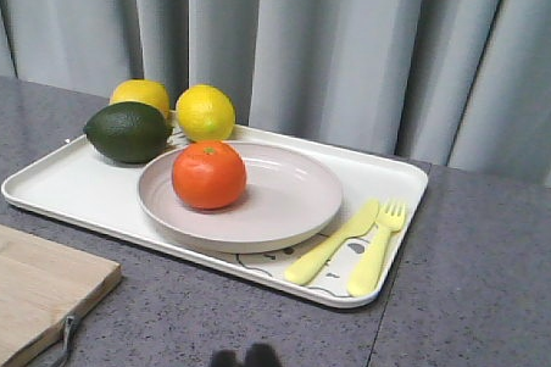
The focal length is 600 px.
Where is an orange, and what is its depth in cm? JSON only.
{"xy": [209, 170], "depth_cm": 54.9}
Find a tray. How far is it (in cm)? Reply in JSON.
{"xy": [73, 187], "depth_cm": 60.8}
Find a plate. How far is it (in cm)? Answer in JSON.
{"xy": [293, 196], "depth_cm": 61.3}
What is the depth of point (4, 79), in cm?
85.8
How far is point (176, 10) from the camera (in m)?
0.774
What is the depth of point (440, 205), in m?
0.618
